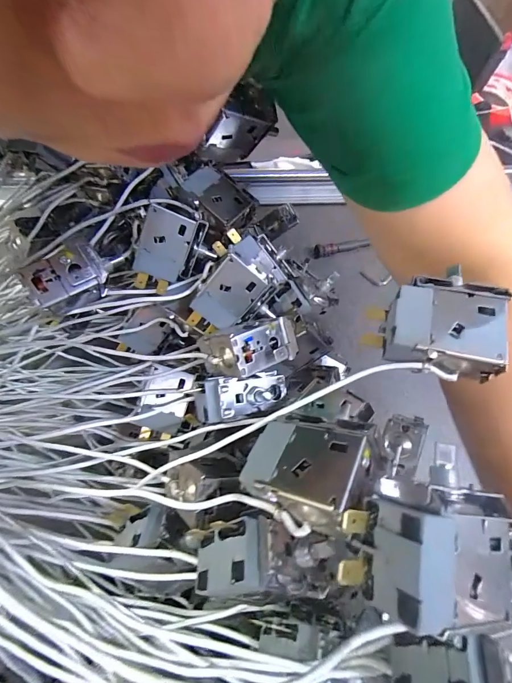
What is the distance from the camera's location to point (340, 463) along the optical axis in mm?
115

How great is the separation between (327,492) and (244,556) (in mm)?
45

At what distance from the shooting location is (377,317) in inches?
16.45

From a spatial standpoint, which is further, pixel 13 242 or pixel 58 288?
pixel 13 242

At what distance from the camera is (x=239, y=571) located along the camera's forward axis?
12.1 centimetres

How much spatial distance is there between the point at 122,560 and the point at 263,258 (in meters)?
0.192

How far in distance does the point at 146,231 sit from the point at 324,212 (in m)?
0.283

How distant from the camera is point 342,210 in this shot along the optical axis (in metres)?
0.418

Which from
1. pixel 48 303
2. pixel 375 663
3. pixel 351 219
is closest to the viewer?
pixel 375 663

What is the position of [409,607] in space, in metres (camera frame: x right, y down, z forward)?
(0.040, 0.070, 0.087)

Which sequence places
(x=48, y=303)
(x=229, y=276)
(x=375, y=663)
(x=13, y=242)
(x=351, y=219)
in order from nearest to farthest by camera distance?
(x=375, y=663) < (x=48, y=303) < (x=229, y=276) < (x=13, y=242) < (x=351, y=219)

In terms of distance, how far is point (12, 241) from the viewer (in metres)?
0.256

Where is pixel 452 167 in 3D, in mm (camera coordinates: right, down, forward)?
(103, -91, 174)

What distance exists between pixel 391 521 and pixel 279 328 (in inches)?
4.08

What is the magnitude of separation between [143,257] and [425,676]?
23.0 cm

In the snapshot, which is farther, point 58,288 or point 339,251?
point 339,251

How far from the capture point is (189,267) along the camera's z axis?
224 mm

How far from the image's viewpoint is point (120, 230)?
0.241 m

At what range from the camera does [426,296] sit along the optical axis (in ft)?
0.464

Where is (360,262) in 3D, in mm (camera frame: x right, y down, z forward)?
(135, -101, 427)

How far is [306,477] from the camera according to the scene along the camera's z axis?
0.383ft

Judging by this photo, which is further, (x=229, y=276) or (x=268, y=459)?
(x=229, y=276)
